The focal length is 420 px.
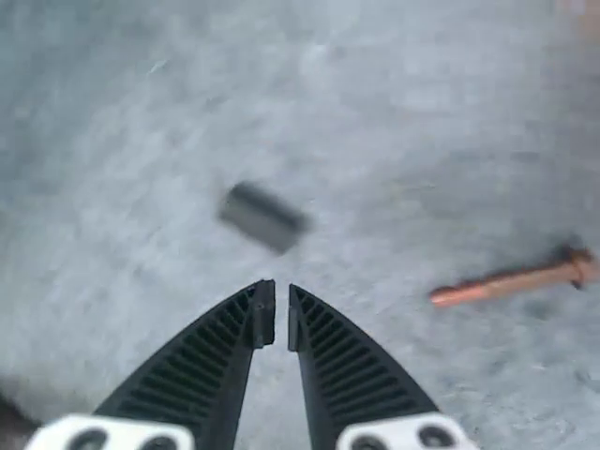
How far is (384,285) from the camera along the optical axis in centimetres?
21.6

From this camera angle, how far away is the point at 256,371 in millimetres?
240

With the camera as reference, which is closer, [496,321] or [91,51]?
[91,51]

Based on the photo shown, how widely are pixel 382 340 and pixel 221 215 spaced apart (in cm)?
11.1

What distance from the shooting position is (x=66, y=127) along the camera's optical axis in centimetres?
18.2

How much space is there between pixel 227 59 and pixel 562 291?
19.6cm

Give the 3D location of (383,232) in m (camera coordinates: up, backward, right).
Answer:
(-0.004, -0.203, 0.036)

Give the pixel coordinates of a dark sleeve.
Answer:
[263,217]

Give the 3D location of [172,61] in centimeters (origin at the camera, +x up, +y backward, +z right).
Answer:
(6.6, -17.1, -5.5)

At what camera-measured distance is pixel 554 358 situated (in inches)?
9.26

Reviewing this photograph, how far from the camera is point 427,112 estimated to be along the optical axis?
0.18 m

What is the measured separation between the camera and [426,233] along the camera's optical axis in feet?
0.67

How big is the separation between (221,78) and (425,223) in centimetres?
11.2

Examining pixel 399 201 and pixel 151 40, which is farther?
pixel 399 201

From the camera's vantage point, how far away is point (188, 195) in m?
0.20

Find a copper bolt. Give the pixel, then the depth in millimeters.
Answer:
(517, 281), 205 millimeters

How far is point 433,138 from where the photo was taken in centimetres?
18.5

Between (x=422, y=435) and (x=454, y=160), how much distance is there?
0.455 feet

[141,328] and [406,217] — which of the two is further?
[141,328]
